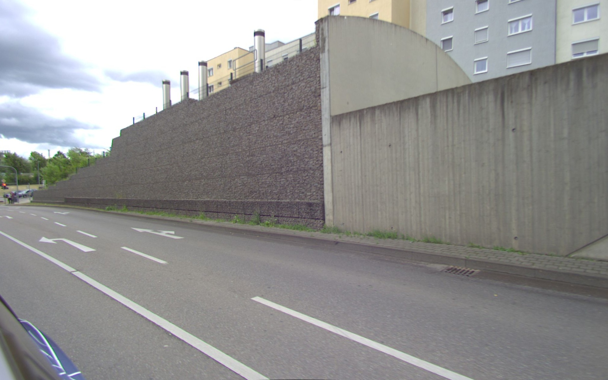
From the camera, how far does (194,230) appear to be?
12.3 metres

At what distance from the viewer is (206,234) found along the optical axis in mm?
10957

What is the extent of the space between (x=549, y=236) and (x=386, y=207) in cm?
317

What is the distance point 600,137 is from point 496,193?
1.69 metres

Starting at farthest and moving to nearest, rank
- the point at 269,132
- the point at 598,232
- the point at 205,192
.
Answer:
the point at 205,192
the point at 269,132
the point at 598,232

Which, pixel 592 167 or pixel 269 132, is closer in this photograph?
pixel 592 167

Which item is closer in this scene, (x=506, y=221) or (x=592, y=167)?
(x=592, y=167)

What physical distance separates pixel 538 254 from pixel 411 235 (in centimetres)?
239

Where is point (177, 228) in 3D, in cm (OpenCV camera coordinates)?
(-512, 161, 1333)

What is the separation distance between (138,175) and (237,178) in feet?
39.3

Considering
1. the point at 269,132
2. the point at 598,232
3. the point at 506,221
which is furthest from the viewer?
the point at 269,132

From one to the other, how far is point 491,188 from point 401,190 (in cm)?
189

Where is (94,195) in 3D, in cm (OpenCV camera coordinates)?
(-1868, 56, 2881)

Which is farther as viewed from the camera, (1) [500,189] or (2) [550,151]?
(1) [500,189]

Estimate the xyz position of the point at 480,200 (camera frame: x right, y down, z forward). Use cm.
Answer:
(359, 22, 625)

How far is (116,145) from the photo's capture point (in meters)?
25.8

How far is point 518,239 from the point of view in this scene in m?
5.87

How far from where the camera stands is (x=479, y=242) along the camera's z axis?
632 cm

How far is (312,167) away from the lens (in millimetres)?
9835

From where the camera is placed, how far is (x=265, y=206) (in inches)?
435

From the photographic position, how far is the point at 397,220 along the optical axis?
755 cm

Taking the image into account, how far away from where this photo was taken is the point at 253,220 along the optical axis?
11388mm

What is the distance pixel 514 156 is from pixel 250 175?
8698mm
